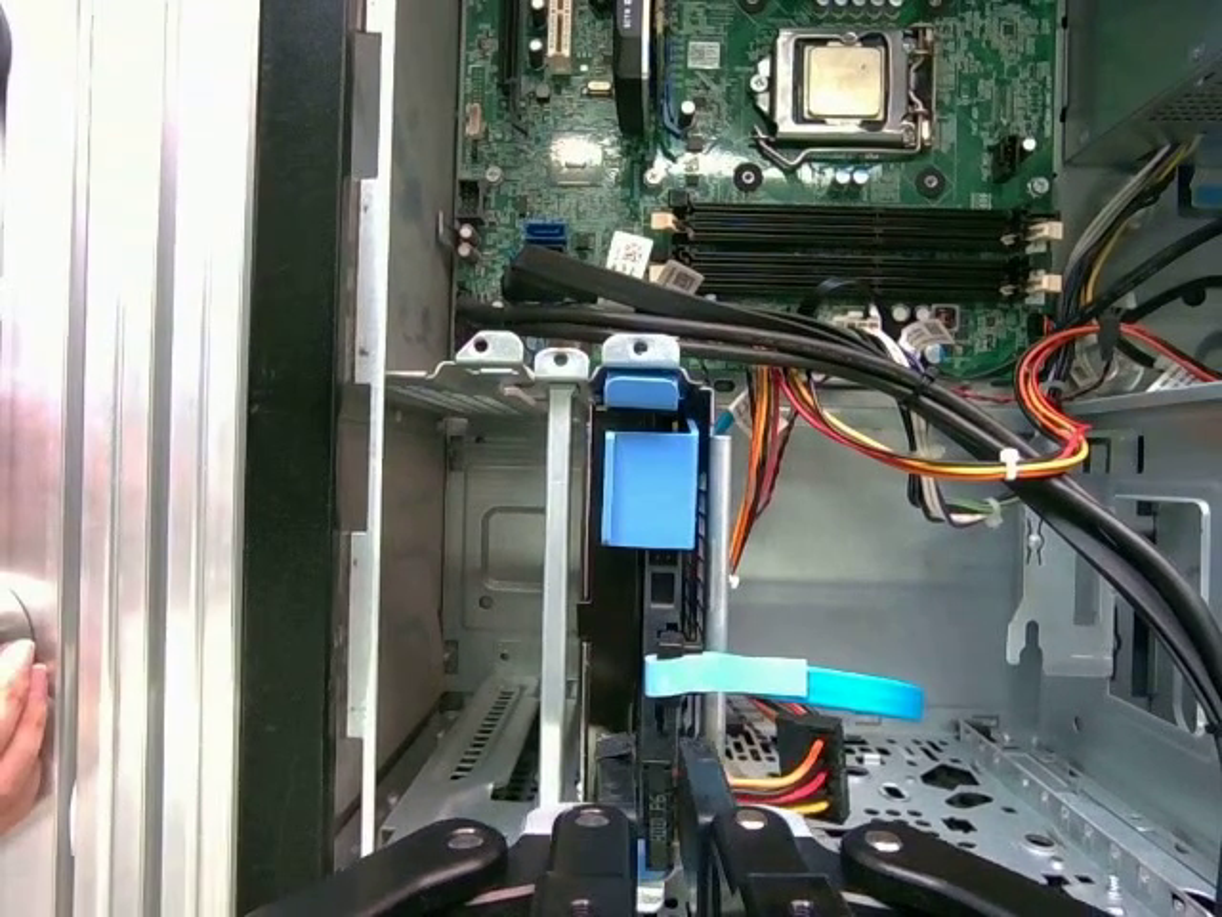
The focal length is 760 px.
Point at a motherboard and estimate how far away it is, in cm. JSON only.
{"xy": [846, 157], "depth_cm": 30.9}
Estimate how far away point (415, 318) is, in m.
0.271
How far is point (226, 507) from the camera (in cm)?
33.4
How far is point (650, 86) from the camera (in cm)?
26.6
